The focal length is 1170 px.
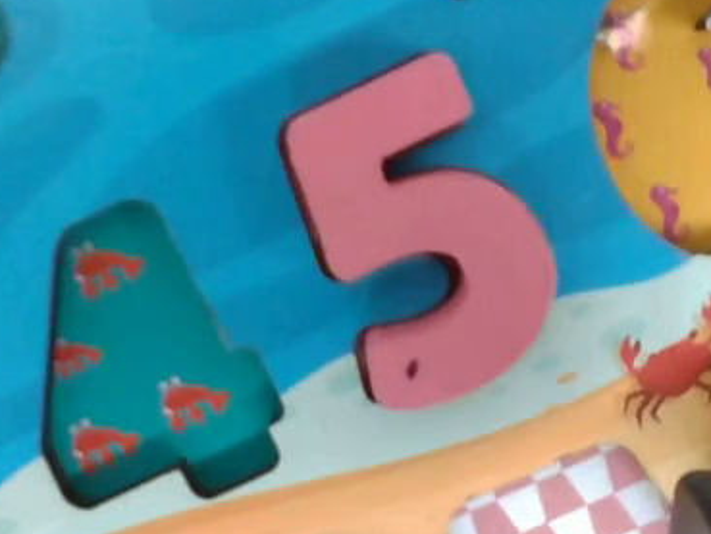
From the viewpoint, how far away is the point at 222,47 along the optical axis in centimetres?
13.9

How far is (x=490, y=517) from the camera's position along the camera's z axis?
0.15 meters

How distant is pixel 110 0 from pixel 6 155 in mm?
22

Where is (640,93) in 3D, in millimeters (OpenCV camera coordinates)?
(34, -21, 143)

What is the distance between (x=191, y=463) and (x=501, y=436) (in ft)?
0.13

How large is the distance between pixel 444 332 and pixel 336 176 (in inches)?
0.89

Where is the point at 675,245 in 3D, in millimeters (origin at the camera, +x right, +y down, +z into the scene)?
(39, -3, 144)

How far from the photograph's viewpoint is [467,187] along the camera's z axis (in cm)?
13.6

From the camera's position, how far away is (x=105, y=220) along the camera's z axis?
142 millimetres

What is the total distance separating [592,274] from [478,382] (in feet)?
0.06

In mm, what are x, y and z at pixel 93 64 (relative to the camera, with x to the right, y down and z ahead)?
(-31, -24, 138)

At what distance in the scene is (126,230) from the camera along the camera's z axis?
0.467 ft

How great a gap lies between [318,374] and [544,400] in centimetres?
2.8

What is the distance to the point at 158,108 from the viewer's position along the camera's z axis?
0.14 metres

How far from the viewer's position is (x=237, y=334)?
144mm

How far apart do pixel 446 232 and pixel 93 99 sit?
1.76 inches

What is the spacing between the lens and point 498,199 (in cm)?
13.7

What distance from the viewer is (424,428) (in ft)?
0.48
